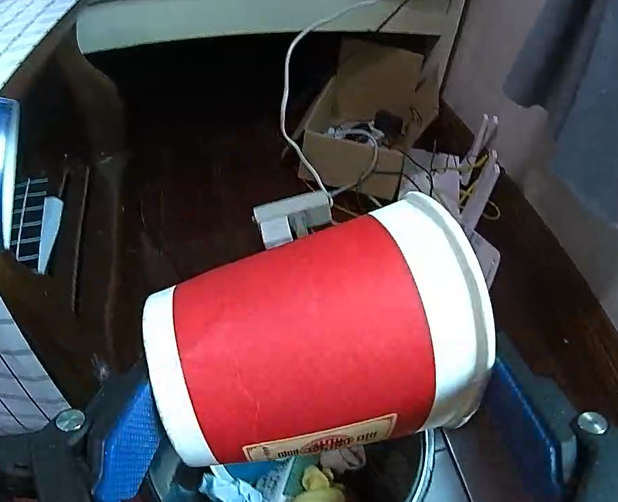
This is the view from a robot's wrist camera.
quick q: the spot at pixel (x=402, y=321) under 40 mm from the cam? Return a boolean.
false

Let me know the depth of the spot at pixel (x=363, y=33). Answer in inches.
34 in

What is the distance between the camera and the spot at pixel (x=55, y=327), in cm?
35 cm

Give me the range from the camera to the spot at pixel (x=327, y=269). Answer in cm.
10 cm

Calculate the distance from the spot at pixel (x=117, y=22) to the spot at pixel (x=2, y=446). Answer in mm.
775 mm

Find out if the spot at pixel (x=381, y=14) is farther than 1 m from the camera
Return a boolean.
false

